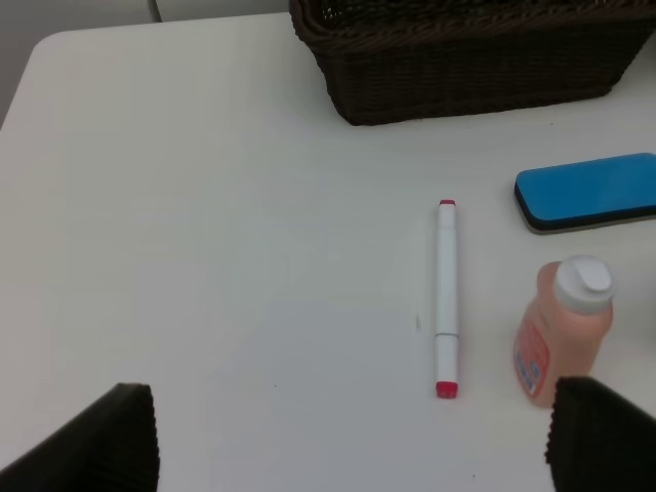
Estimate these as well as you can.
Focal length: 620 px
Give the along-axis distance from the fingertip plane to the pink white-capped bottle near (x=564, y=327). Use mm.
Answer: 163 millimeters
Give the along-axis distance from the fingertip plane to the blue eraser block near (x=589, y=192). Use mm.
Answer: 332 millimeters
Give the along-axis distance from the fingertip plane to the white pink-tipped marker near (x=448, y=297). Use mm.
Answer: 260 millimeters
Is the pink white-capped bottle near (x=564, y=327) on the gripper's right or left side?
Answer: Right
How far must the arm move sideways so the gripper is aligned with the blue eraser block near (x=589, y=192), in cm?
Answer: 18.5 centimeters right
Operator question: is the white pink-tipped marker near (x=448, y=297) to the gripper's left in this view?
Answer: No
